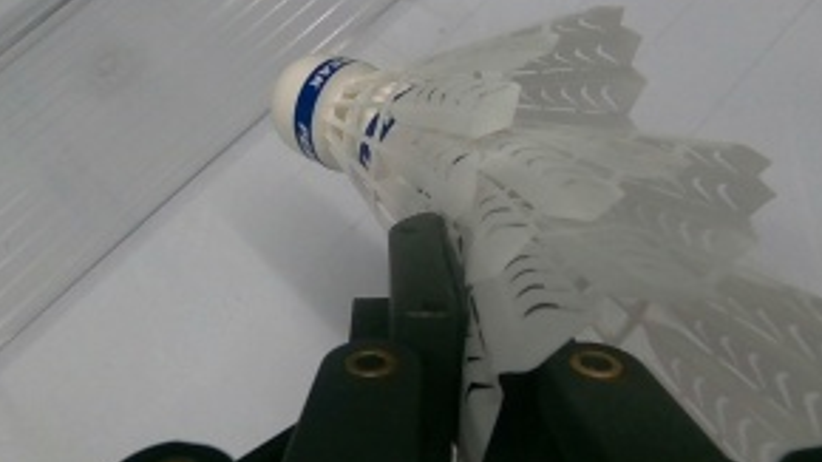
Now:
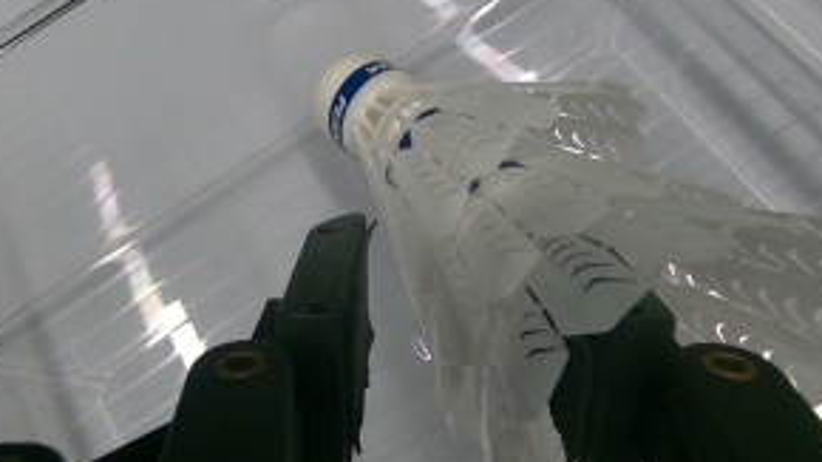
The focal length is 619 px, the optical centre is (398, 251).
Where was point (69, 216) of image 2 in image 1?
out of view
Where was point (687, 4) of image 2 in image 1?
out of view
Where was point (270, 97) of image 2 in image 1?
out of view
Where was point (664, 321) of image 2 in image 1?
on the gripper
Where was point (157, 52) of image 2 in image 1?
out of view
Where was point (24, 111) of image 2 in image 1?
out of view
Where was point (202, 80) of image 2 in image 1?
out of view
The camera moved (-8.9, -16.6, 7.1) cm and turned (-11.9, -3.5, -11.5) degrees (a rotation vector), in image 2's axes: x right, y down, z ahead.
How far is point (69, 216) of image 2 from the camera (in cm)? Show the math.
Match in image 1: out of view, so can't triangulate
Depth ~ 19.5 cm
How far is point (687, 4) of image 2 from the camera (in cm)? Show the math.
Match in image 1: out of view, so can't triangulate
Depth ~ 17.9 cm
